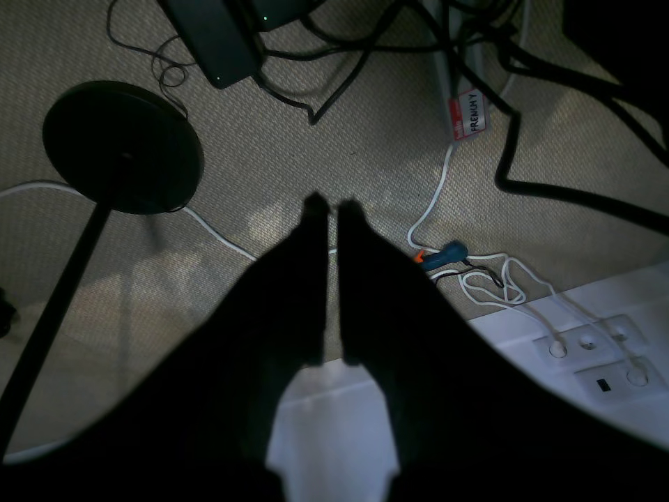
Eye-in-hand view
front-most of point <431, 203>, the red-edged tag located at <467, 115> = the red-edged tag located at <467, 115>
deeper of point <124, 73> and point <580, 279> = point <580, 279>
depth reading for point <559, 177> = 690 millimeters
